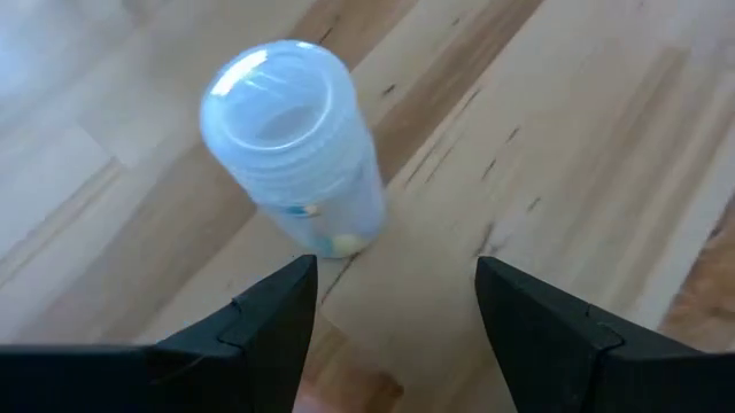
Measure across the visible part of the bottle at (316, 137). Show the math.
Actual size ≈ 2.7 cm
Edges: (250, 195), (356, 102)
Size in pixels = sqrt((356 - 250)^2 + (195 - 102)^2) = 141 px
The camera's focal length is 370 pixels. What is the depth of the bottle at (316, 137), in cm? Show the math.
Depth = focal length * actual size / size in pixels = 370 * 2.7 / 141 = 7.1 cm
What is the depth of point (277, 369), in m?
0.07
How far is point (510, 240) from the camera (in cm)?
11.4
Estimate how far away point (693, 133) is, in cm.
12.0
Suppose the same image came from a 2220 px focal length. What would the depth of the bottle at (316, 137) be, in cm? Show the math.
Depth = focal length * actual size / size in pixels = 2220 * 2.7 / 141 = 42.5 cm
